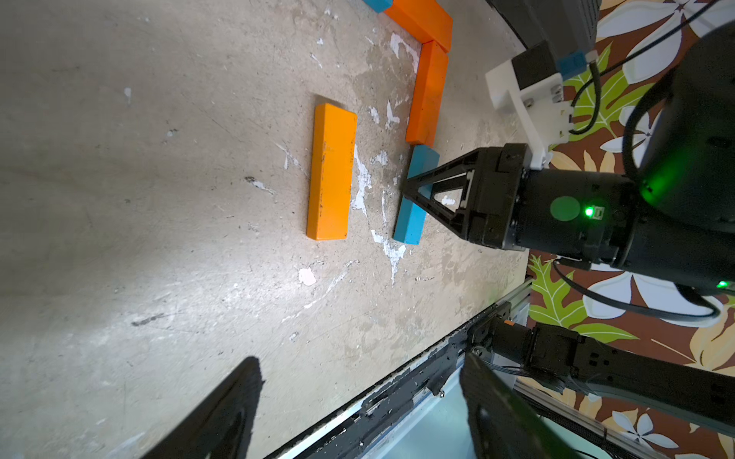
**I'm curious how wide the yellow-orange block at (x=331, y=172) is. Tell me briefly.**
Somewhere near 1.2 inches.

